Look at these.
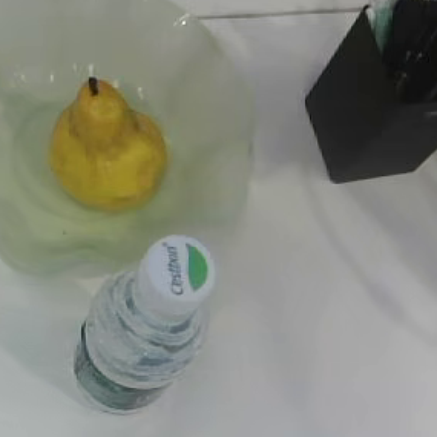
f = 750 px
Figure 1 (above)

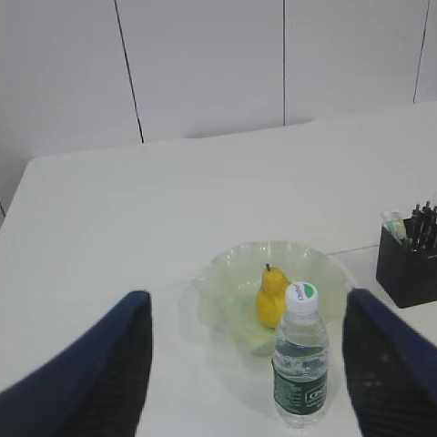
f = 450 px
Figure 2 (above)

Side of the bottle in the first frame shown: left.
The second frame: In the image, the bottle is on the right.
